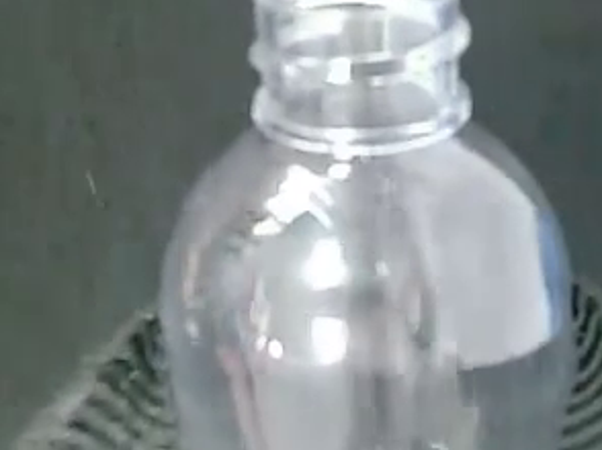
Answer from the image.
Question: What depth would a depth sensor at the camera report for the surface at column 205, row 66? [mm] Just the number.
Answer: 228

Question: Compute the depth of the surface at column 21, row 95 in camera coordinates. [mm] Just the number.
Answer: 225

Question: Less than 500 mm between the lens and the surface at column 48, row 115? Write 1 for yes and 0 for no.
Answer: 1

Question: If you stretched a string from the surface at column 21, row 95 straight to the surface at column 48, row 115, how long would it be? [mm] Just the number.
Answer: 7

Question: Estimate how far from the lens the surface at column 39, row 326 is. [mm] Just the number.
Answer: 225

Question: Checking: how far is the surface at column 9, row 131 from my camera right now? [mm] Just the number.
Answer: 225

